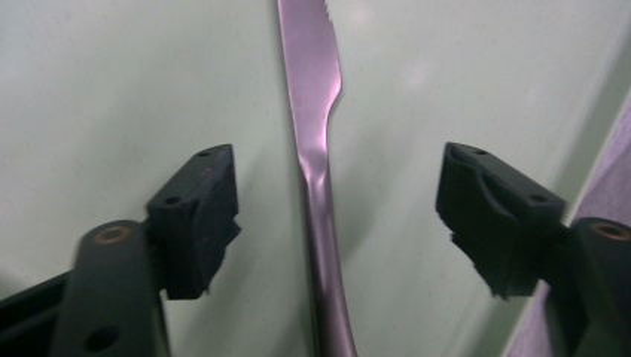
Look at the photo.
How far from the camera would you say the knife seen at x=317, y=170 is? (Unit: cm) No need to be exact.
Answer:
Around 12 cm.
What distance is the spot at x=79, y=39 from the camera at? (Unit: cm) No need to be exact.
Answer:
Around 11 cm.
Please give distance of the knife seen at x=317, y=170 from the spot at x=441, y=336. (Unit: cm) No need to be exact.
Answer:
Around 9 cm.
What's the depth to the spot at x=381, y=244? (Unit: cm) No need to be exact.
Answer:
Around 13 cm.
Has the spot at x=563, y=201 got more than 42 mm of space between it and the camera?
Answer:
Yes.
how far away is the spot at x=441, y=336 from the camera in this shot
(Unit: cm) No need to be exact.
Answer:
Around 14 cm.
